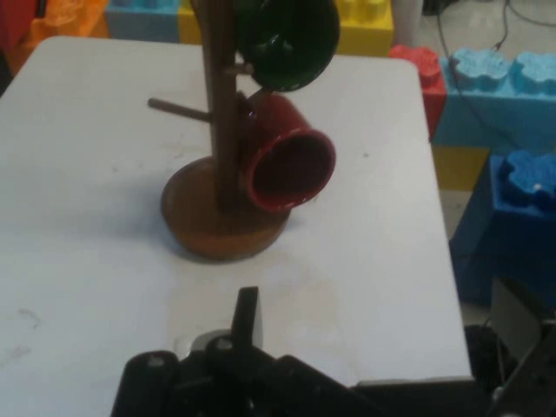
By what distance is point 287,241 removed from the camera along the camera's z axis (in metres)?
0.575

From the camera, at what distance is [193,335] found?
1.636 feet

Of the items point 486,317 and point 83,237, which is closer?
point 83,237

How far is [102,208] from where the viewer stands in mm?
598

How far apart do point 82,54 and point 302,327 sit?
1.814 feet

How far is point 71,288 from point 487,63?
1025 mm

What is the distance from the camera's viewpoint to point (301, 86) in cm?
45.6

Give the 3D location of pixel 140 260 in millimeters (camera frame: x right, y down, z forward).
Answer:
(-146, 55, 553)

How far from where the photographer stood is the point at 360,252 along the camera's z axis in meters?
0.570

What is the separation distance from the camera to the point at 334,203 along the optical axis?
24.18 inches

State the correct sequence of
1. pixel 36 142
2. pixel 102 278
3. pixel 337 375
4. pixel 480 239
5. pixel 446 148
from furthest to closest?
pixel 446 148 → pixel 480 239 → pixel 36 142 → pixel 102 278 → pixel 337 375

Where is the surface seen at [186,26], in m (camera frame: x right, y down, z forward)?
(-0.189, -0.369, 1.075)

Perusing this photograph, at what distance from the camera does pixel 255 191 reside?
53.3 centimetres

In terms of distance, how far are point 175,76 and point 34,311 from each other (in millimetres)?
399

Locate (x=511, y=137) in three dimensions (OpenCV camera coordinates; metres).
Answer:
(0.544, -0.164, 1.244)

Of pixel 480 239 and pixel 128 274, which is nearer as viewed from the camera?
pixel 128 274

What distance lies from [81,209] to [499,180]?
749 mm

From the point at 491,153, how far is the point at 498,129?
0.077m

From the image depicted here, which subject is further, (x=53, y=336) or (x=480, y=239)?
(x=480, y=239)

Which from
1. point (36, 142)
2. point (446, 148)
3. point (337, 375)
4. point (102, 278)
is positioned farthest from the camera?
point (446, 148)

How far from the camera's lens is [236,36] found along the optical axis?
43.1 cm

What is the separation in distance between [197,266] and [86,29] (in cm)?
69.3

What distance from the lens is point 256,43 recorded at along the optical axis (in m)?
0.476
